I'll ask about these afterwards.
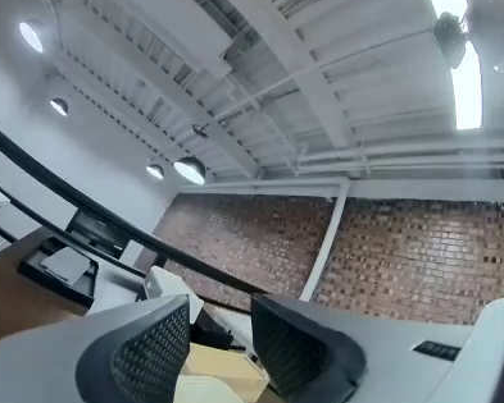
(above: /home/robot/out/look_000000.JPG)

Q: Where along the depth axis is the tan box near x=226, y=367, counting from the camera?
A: Roughly 0.4 meters from the viewpoint.
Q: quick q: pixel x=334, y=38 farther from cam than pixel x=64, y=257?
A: Yes
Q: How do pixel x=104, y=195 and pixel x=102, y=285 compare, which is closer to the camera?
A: pixel x=102, y=285
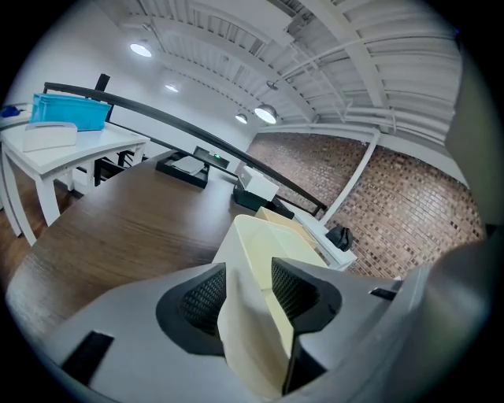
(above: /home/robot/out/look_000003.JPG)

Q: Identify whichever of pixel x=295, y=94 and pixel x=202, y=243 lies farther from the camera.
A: That's pixel x=295, y=94.
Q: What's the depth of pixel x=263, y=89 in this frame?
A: I'd say 2.8 meters.
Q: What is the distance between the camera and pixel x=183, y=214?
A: Depth: 0.3 meters.
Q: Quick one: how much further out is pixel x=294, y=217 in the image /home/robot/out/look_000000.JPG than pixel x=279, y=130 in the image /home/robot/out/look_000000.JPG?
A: 0.4 meters, approximately.
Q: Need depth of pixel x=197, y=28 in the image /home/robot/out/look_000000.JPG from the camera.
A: Estimated at 1.4 meters.
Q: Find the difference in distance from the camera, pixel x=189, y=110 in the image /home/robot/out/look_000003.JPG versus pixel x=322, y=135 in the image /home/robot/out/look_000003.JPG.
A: It's 1.4 meters deeper.
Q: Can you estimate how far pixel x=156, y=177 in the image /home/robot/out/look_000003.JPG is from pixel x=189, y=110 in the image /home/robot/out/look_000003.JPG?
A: Straight line: 5.5 meters.
